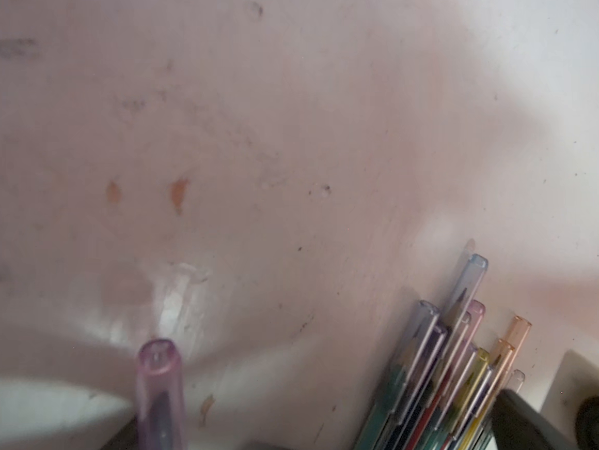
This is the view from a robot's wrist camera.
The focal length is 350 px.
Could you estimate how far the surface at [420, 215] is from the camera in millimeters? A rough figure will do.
125 mm

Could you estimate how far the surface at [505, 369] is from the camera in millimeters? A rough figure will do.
214 mm

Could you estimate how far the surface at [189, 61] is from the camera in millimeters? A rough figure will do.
72 mm

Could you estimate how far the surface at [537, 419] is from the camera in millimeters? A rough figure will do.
76 mm

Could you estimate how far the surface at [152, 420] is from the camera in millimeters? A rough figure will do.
89 mm

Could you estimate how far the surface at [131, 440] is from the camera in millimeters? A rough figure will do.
81 mm

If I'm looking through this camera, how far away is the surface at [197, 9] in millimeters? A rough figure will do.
69 mm

